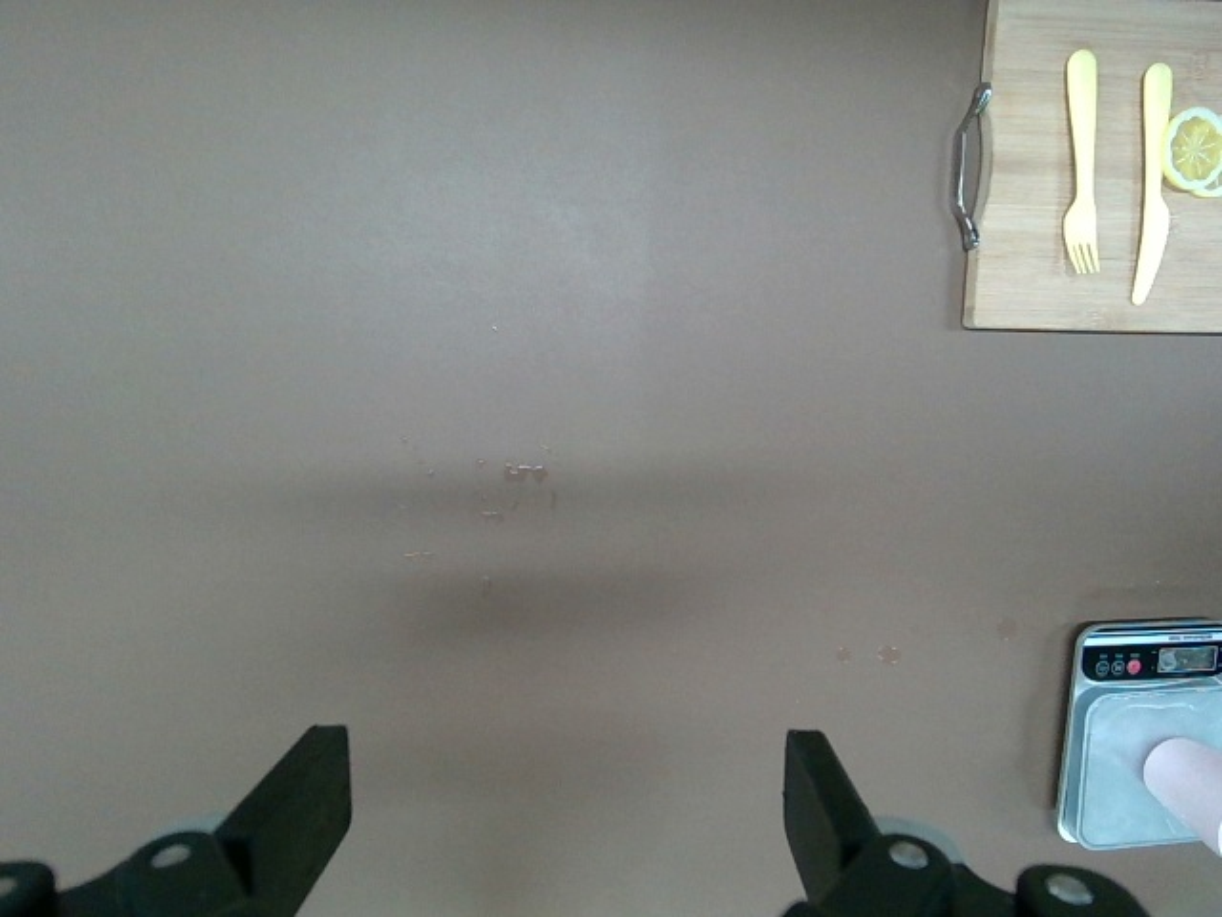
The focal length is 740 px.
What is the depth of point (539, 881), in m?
0.619
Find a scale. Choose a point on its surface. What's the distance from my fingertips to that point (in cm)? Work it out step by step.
Where the fingertips would meet: pixel (570, 746), depth: about 16.4 cm
Scale: pixel (1148, 677), depth: about 62.7 cm
Ahead = object depth - fingertip depth = 62.7 - 16.4 = 46.3 cm
Right of the fingertips: about 46.5 cm
Down from the fingertips: about 11.8 cm
Straight-line distance = sqrt(ahead^2 + right^2 + down^2) = sqrt(46.3^2 + 46.5^2 + 11.8^2) = 66.7 cm
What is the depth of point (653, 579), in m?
0.586
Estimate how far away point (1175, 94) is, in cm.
56.3
